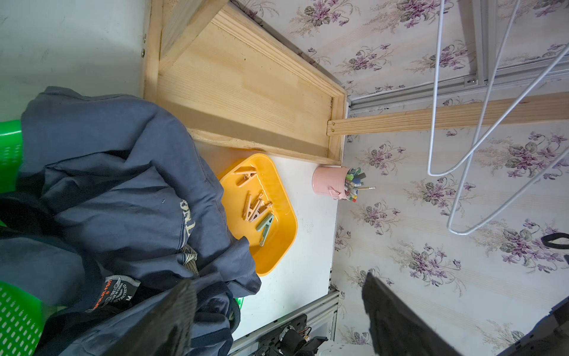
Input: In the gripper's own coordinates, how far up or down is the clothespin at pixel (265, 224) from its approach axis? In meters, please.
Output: down by 0.244 meters
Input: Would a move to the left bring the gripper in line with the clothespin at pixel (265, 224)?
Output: yes
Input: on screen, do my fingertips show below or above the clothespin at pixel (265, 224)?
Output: below
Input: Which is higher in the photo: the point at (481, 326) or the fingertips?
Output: the fingertips
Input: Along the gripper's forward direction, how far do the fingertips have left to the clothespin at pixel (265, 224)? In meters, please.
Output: ~0.338 meters
